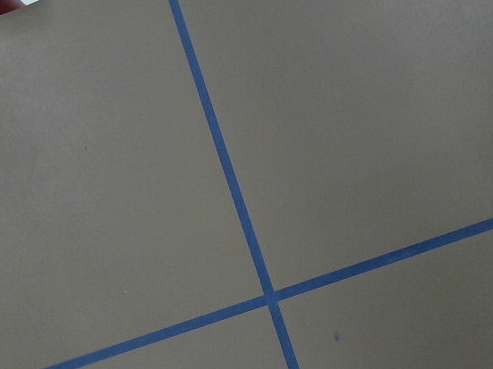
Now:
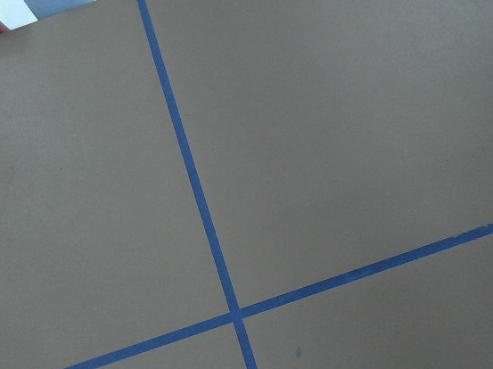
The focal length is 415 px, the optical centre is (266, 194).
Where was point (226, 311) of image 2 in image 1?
[260, 294]
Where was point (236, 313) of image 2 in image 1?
[271, 295]
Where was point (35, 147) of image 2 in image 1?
[58, 126]
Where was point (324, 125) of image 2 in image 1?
[361, 98]
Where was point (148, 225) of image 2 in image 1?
[177, 206]
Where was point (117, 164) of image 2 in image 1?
[143, 142]
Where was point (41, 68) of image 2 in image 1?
[62, 43]
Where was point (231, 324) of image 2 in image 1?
[265, 307]
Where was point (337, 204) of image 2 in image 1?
[376, 182]
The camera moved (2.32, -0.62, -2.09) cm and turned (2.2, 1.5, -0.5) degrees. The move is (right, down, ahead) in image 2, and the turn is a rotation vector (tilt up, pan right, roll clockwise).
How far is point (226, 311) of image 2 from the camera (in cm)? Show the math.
Same point in image 1: (260, 294)
Lens distortion: small
Without the rotation = (260, 294) rotated by (-2.2, -1.5, 0.5) degrees = (248, 311)
Parallax in x = 248 - 226 = 22 px
Pixels from centre = 248 - 266 = -18 px
Depth = (focal length * move right - pixels from centre * move ahead) / parallax = (415 * 2.32 - (-18) * (-2.09)) / 22 = (962.8 - 37.62) / 22 = 925.18 / 22 = 42.1 cm
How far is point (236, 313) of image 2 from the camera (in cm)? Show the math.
Same point in image 1: (271, 295)
Lens distortion: small
Without the rotation = (271, 295) rotated by (-2.2, -1.5, 0.5) degrees = (259, 312)
Parallax in x = 259 - 236 = 23 px
Pixels from centre = 259 - 266 = -7 px
Depth = (focal length * move right - pixels from centre * move ahead) / parallax = (415 * 2.32 - (-7) * (-2.09)) / 23 = (962.8 - 14.63) / 23 = 948.17 / 23 = 41.2 cm
